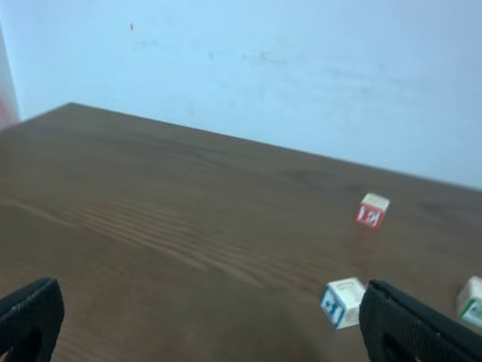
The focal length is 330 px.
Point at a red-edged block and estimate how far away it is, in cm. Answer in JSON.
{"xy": [375, 204], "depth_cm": 41.8}
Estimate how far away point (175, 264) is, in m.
0.34
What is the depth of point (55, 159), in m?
0.50
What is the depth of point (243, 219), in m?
0.41
